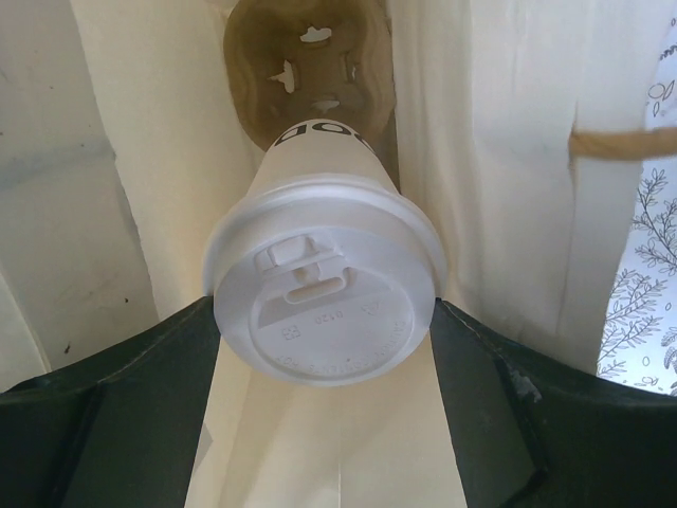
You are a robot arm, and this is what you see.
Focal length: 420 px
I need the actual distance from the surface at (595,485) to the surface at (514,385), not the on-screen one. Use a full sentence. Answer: The surface at (595,485) and the surface at (514,385) are 2.2cm apart.
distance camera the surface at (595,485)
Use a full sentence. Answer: The distance from the camera to the surface at (595,485) comes out to 6.1cm.
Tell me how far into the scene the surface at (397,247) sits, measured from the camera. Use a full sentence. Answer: In this image, the depth of the surface at (397,247) is roughly 12.8cm.
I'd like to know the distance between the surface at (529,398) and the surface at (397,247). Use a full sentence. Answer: A straight line from the surface at (529,398) to the surface at (397,247) would be 6.2cm long.
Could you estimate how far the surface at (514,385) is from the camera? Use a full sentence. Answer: The surface at (514,385) appears at a camera distance of 8.2cm.
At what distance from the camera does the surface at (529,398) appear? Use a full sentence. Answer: The surface at (529,398) lies at roughly 7.6cm from the camera.
